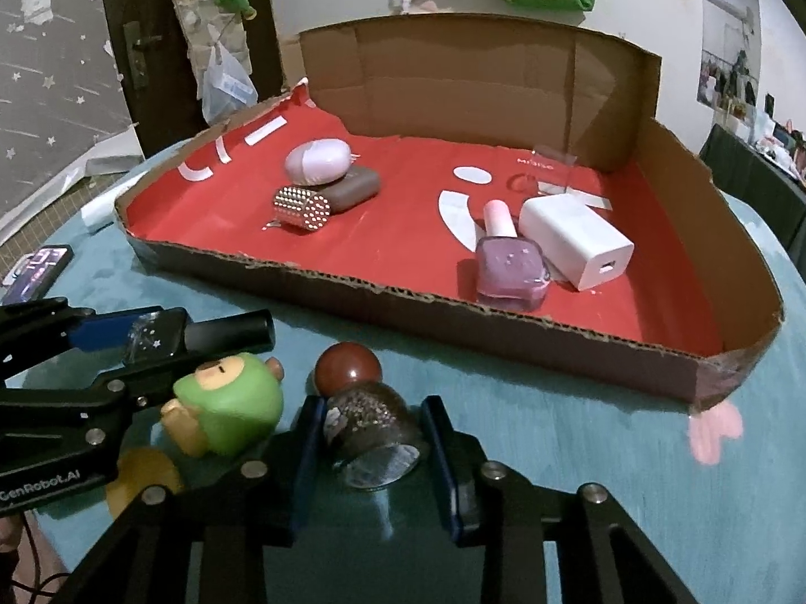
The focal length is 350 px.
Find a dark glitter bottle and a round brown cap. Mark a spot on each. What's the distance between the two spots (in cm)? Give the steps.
Dark glitter bottle: at (371, 423), depth ≈ 9.7 cm
Round brown cap: at (346, 370), depth ≈ 11.7 cm
Offset across the image ≈ 1.5 cm
Depth offset = 11.7 − 9.7 = 2.0 cm
Distance = √(offset across the image² + depth offset²) = √(1.5² + 2.0²) = 2.5 cm
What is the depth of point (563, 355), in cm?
11.5
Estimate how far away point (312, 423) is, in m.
0.098
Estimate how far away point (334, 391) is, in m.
0.115
